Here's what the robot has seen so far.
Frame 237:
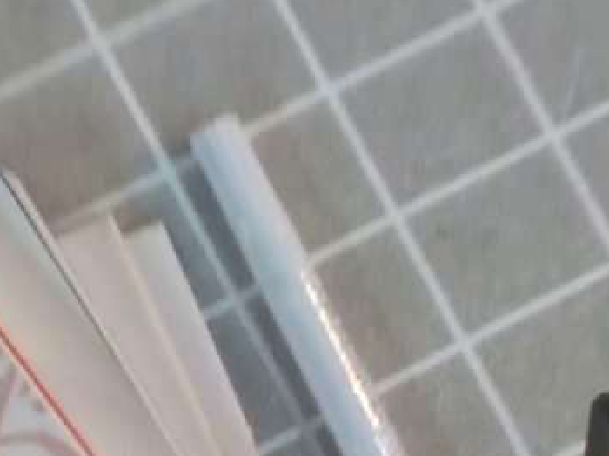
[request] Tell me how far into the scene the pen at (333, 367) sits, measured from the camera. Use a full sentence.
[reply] From where the picture was taken, the pen at (333, 367) is about 26.7 centimeters away.
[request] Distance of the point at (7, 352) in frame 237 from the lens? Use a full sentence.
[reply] The point at (7, 352) in frame 237 has a depth from the camera of 23.8 centimeters.
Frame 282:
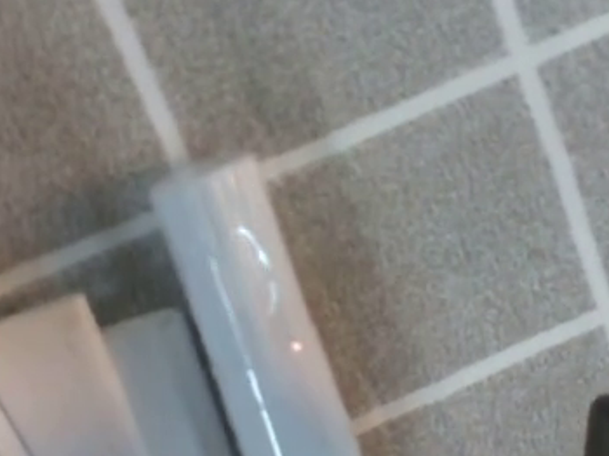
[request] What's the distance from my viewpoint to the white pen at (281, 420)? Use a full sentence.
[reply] The camera sees the white pen at (281, 420) at a depth of 14.0 centimeters.
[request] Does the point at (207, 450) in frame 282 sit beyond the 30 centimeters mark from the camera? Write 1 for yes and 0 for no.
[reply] 0
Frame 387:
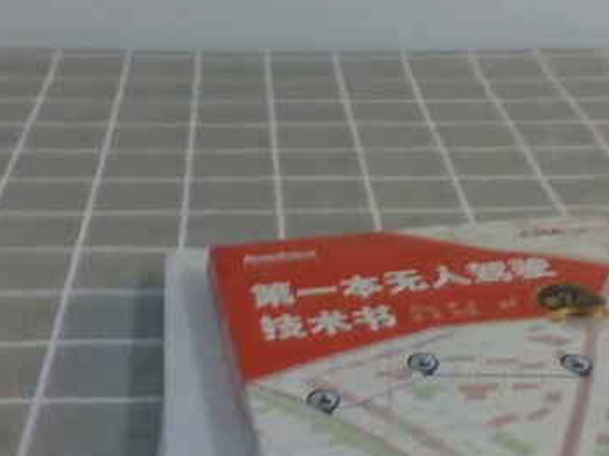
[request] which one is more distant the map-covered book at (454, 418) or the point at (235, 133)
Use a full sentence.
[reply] From the camera's viewpoint, the farther of the map-covered book at (454, 418) and the point at (235, 133) is the point at (235, 133).
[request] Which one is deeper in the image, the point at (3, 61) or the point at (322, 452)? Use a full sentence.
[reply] Looking at the point at (322, 452) and the point at (3, 61), the one further back is the point at (3, 61).
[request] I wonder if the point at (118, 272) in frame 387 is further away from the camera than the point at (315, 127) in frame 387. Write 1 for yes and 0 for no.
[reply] 0
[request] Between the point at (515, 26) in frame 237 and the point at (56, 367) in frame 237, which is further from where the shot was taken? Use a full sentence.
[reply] Of the point at (56, 367) in frame 237 and the point at (515, 26) in frame 237, the more distant from the viewpoint is the point at (515, 26) in frame 237.
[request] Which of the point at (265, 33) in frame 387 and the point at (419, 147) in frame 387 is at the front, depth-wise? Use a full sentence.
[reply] The point at (265, 33) in frame 387 and the point at (419, 147) in frame 387 differ in depth, and the closer of them is the point at (419, 147) in frame 387.
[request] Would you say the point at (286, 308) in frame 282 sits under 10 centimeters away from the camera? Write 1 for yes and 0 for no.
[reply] 0
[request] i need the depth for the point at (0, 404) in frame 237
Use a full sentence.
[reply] The distance from the camera to the point at (0, 404) in frame 237 is 23.6 centimeters.
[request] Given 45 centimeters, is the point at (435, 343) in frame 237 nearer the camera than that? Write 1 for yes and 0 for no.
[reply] 1
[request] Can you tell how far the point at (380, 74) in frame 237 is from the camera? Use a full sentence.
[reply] The point at (380, 74) in frame 237 is at a depth of 28.3 centimeters.
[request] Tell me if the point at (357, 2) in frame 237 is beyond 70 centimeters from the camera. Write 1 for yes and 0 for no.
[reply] 0
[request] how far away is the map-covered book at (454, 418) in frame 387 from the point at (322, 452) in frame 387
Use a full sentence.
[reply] The distance from the point at (322, 452) in frame 387 to the map-covered book at (454, 418) in frame 387 is 4.4 centimeters.
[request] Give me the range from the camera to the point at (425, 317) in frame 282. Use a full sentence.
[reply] The distance from the camera to the point at (425, 317) in frame 282 is 14.7 centimeters.
